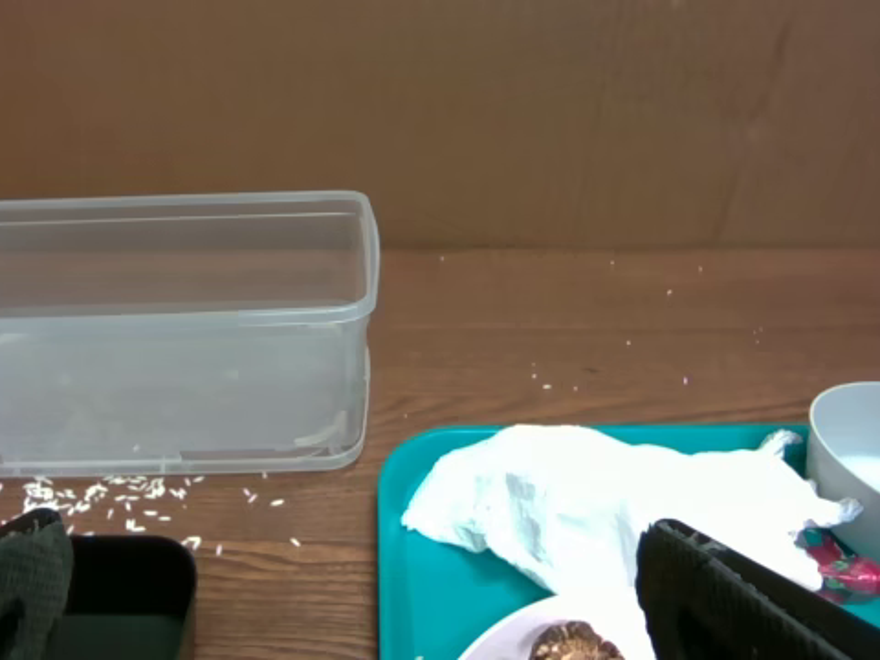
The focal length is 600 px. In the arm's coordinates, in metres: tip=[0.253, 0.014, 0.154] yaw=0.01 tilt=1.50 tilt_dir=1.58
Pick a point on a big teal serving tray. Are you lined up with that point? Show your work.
Big teal serving tray: at (451, 589)
Spot straight below the gripper: below the image
Offset right in the image ~ 0.041 m
Offset up in the image ~ 0.108 m
Image right, in the arm's axes = (cos(yaw), sin(yaw)) = (cos(0.01), sin(0.01)) = (1.000, 0.010)
Image up, in the arm's axes = (-sin(yaw), cos(yaw)) = (-0.010, 1.000)
Move = offset right * image right + offset up * image up = 0.041 * (1.000, 0.010) + 0.108 * (-0.010, 1.000) = (0.040, 0.108) m
Target = tip + move = (0.253, 0.014) + (0.040, 0.108) = (0.293, 0.122) m
Length of the move = sqrt(0.040**2 + 0.108**2) = 0.115 m
Lined up (within 0.02 m)? 0.115 >= 0.02, so no
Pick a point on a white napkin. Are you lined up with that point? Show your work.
White napkin: at (549, 495)
Spot straight below the gripper: below the image
Offset right in the image ~ 0.084 m
Offset up in the image ~ 0.126 m
Image right, in the arm's axes = (cos(yaw), sin(yaw)) = (cos(0.01), sin(0.01)) = (1.000, 0.010)
Image up, in the arm's axes = (-sin(yaw), cos(yaw)) = (-0.010, 1.000)
Move = offset right * image right + offset up * image up = 0.084 * (1.000, 0.010) + 0.126 * (-0.010, 1.000) = (0.083, 0.127) m
Target = tip + move = (0.253, 0.014) + (0.083, 0.127) = (0.336, 0.141) m
Length of the move = sqrt(0.083**2 + 0.127**2) = 0.152 m
Lined up (within 0.02 m)? 0.152 >= 0.02, so no
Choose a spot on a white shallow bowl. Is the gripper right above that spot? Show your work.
White shallow bowl: at (875, 442)
Spot straight below the gripper: below the image
Offset right in the image ~ 0.281 m
Offset up in the image ~ 0.182 m
Image right, in the arm's axes = (cos(yaw), sin(yaw)) = (cos(0.01), sin(0.01)) = (1.000, 0.010)
Image up, in the arm's axes = (-sin(yaw), cos(yaw)) = (-0.010, 1.000)
Move = offset right * image right + offset up * image up = 0.281 * (1.000, 0.010) + 0.182 * (-0.010, 1.000) = (0.279, 0.185) m
Target = tip + move = (0.253, 0.014) + (0.279, 0.185) = (0.532, 0.199) m
Length of the move = sqrt(0.279**2 + 0.185**2) = 0.335 m
Lined up (within 0.02 m)? 0.335 >= 0.02, so no
